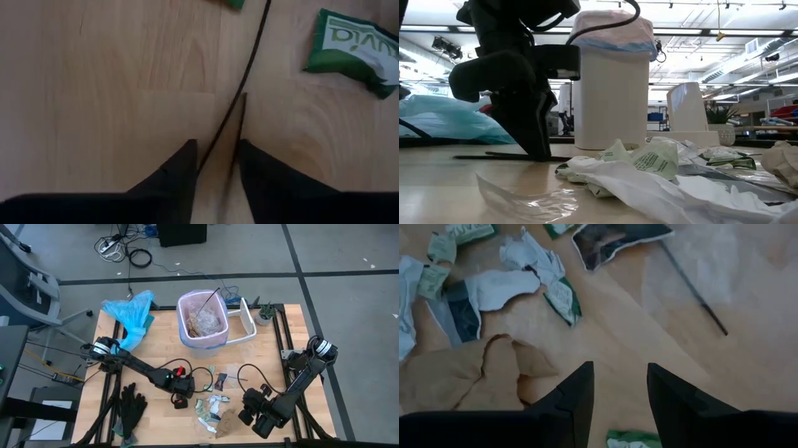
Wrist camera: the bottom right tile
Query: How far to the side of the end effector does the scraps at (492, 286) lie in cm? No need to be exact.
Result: For the scraps at (492, 286): 12 cm to the left.
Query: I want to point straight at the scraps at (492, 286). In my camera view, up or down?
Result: The answer is up.
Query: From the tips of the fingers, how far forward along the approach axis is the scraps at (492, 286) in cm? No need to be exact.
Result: Looks like 11 cm.
